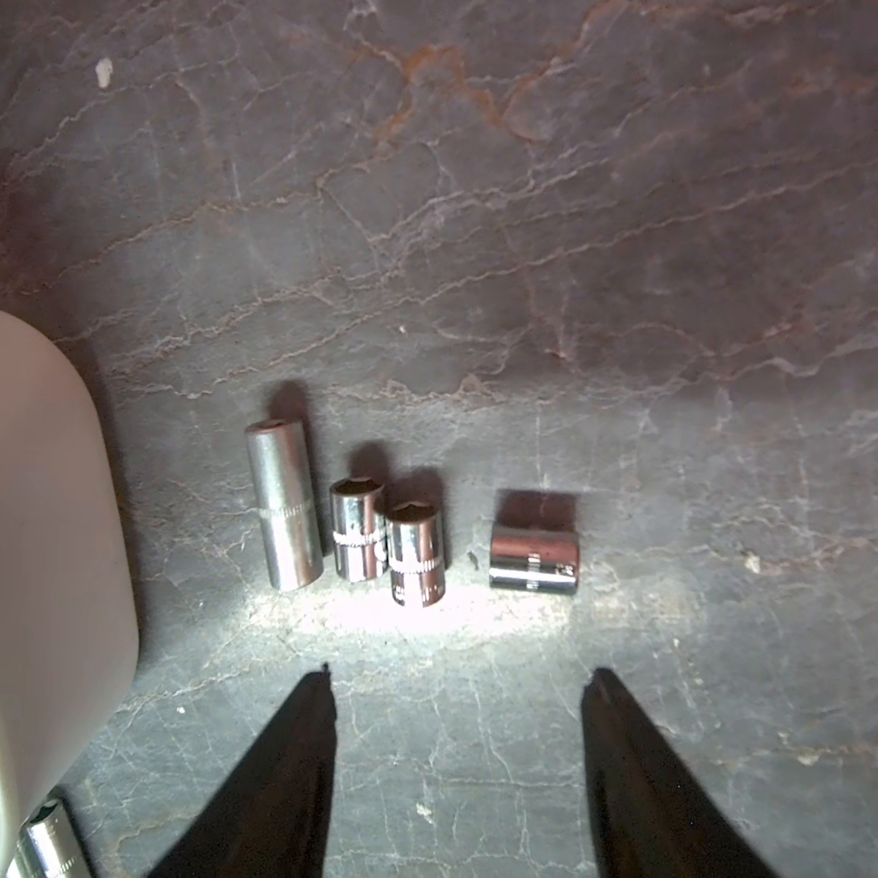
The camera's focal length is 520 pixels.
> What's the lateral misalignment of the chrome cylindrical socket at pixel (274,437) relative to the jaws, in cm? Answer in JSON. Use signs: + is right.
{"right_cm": -5.2}
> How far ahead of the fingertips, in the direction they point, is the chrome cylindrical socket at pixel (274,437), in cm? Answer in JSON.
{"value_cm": 6.8}
